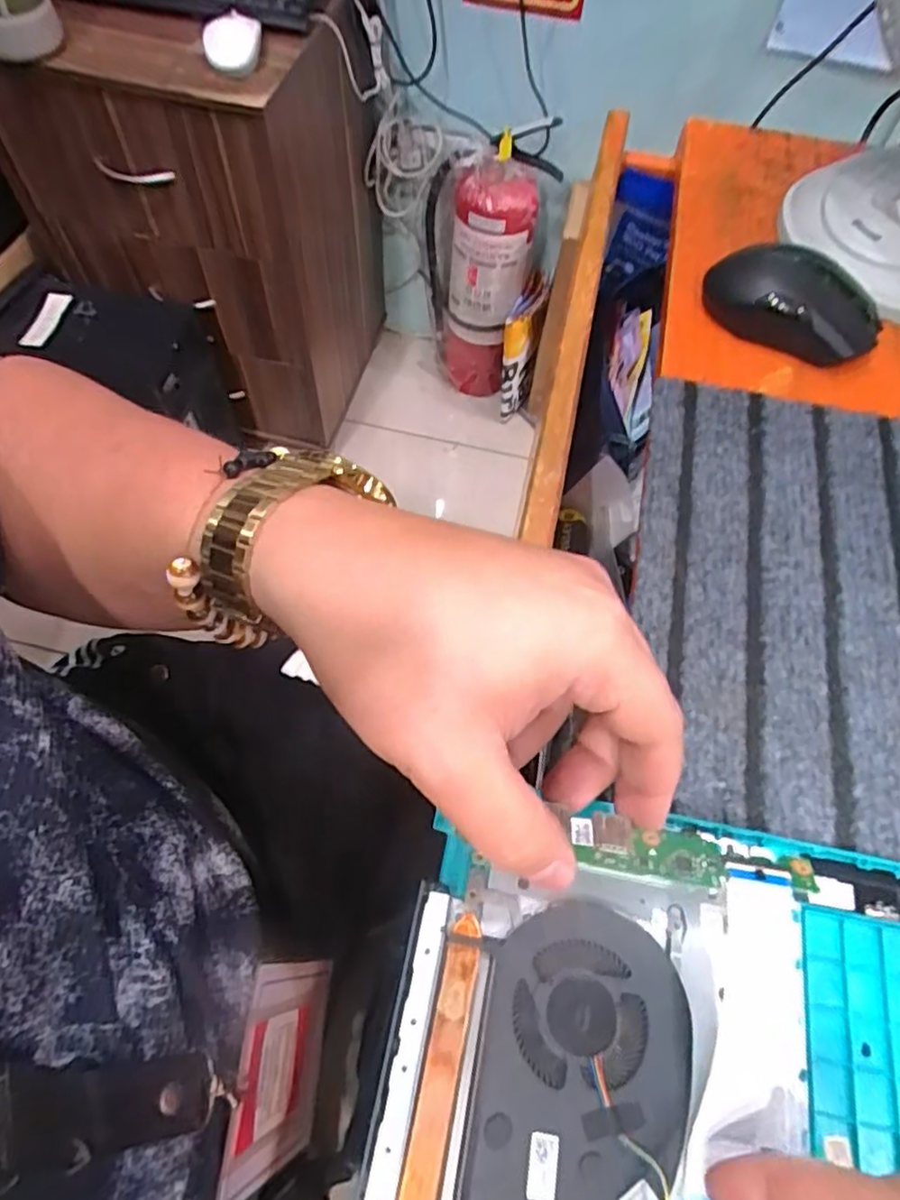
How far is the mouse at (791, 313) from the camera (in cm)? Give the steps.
Edge pixels: (707, 270), (879, 332)
Real size ~ 10.7 cm
Apparent size = sqrt((879 - 707)**2 + (332 - 270)**2) = 183 px
Focal length ~ 650 px
Depth = focal length * real size / apparent size = 650 * 10.7 / 183 = 38.0 cm
